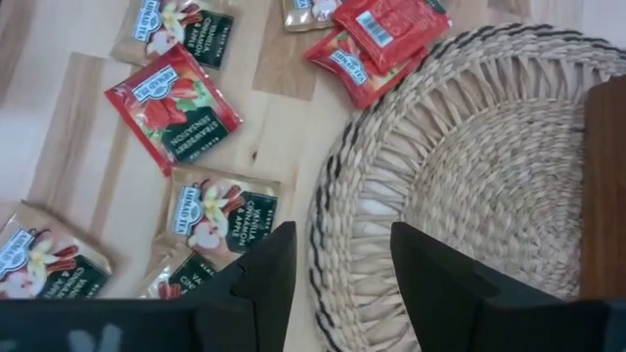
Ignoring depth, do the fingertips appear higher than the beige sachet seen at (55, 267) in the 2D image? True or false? True.
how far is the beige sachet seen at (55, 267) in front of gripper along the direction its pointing Still 7.2 cm.
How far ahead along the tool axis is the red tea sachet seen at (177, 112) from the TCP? Something like 12.6 cm.
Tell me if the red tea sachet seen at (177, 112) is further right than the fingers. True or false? false
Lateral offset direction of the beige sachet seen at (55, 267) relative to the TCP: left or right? My answer: left.
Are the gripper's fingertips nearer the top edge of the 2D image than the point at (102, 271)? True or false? True.
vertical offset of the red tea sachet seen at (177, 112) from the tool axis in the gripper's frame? It's 2.1 cm up in the gripper's frame.
